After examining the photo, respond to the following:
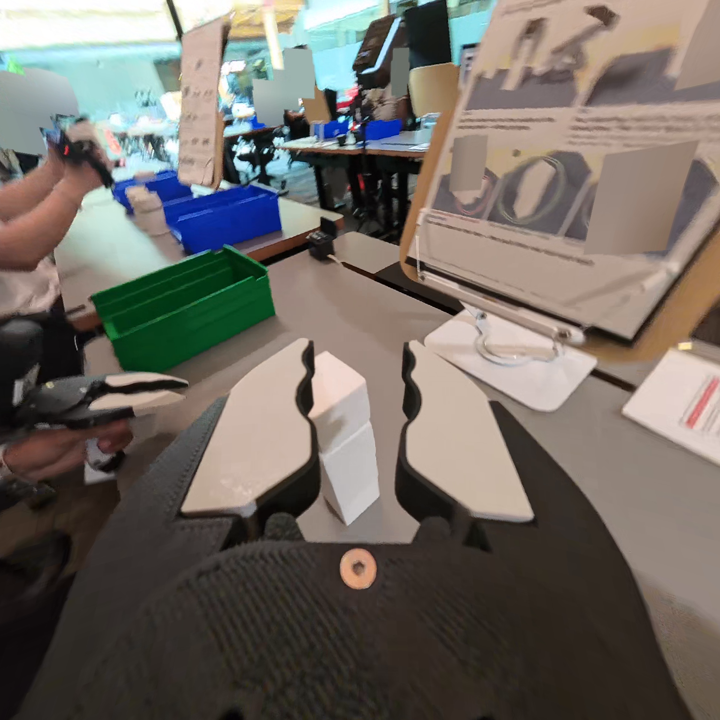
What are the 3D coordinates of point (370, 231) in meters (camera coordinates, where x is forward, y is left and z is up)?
(2.825, -0.096, 1.201)

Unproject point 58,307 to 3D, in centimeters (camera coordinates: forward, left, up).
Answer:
(88.3, 88.2, 15.3)

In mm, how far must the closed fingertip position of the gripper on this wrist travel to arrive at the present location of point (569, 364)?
443

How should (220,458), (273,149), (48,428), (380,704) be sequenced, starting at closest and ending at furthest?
(380,704), (220,458), (48,428), (273,149)

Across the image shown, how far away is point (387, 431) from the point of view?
0.408 meters

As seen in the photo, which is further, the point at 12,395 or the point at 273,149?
the point at 273,149

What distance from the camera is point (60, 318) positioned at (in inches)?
32.84

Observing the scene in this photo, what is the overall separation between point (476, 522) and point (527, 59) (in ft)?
1.492

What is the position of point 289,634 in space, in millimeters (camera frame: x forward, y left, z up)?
(43, 10, -39)

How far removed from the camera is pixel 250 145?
423.4 centimetres

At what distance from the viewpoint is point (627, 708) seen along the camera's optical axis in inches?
1.49

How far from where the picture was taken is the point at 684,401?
392 mm

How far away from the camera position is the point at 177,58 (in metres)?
4.463

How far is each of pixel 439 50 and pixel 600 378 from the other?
6.392 ft

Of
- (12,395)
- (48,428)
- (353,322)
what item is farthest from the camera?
(353,322)

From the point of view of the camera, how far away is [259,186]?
37.29 inches

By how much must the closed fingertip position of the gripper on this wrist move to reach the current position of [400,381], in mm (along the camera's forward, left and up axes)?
(325, -64, -41)

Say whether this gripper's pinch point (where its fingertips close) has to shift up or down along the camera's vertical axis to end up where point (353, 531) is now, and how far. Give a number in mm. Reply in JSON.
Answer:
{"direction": "down", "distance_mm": 189}

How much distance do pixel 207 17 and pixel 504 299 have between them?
698.9 cm

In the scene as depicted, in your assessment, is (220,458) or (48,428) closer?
(220,458)

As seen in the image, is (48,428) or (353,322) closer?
(48,428)

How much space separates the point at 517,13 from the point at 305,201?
4.059 m

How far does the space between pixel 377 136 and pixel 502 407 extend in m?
2.920

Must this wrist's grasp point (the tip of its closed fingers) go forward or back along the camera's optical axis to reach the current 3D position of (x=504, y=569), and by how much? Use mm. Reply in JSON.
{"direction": "back", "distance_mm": 95}

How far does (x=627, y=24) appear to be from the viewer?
259 mm

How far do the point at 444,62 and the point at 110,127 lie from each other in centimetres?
491.1

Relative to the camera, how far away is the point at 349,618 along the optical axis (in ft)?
0.147
